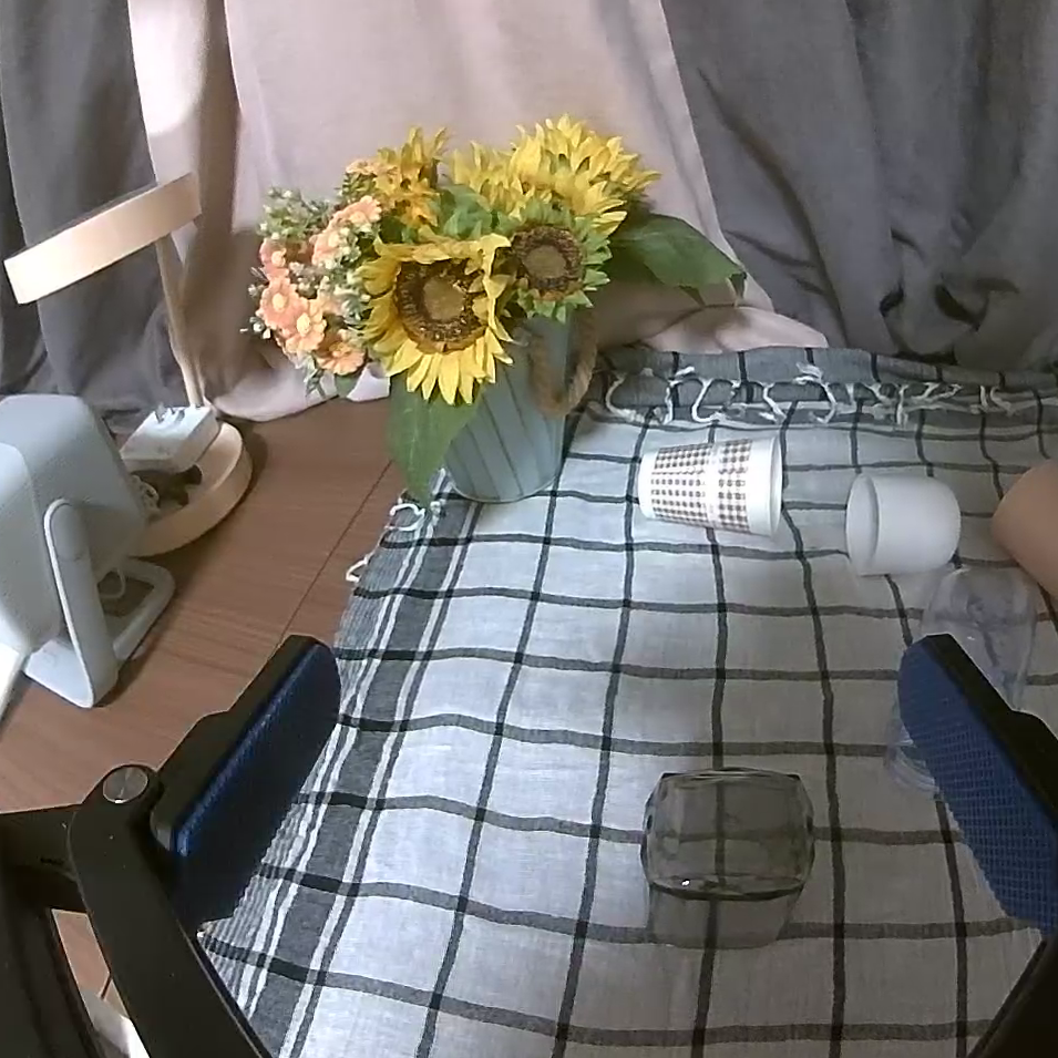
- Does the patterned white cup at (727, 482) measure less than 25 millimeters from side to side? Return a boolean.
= False
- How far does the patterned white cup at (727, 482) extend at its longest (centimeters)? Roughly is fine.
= 10
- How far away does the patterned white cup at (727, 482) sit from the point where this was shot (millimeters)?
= 441
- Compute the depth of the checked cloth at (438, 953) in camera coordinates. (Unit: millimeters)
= 243
